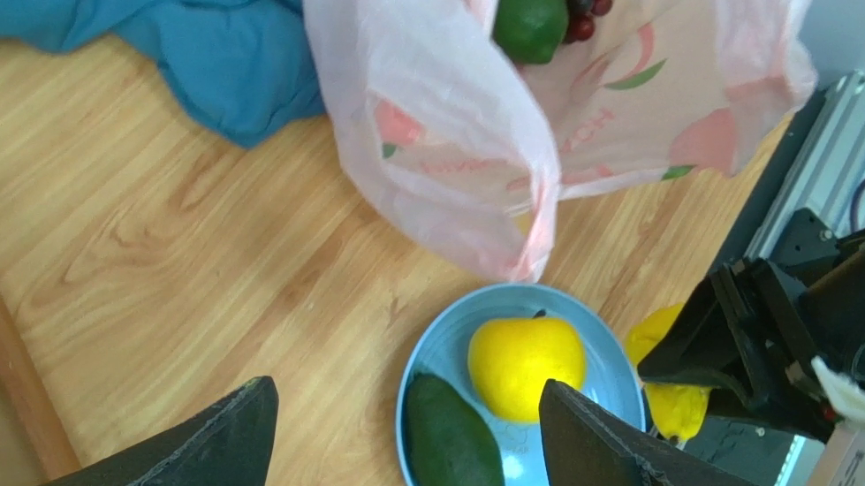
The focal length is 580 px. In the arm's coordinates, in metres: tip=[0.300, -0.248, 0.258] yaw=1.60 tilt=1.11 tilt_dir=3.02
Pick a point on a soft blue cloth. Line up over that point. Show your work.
Soft blue cloth: at (228, 45)
Where the gripper would land: (297, 427)
Error right in the image ≈ -0.063 m
Error up in the image ≈ 0.239 m
Image right, in the arm's axes = (cos(yaw), sin(yaw)) = (cos(1.60), sin(1.60)) = (-0.029, 1.000)
Image up, in the arm's axes = (-sin(yaw), cos(yaw)) = (-1.000, -0.029)
Move = error right × image right + error up × image up = -0.063 × (-0.029, 1.000) + 0.239 × (-1.000, -0.029) = (-0.237, -0.070) m
Goal = tip + move = (0.300, -0.248) + (-0.237, -0.070) = (0.063, -0.318) m
Distance to move = √((-0.237)² + (-0.070)²) = 0.247 m
Lined up before the move (within 0.02 m)? 0.247 ≥ 0.02, so no
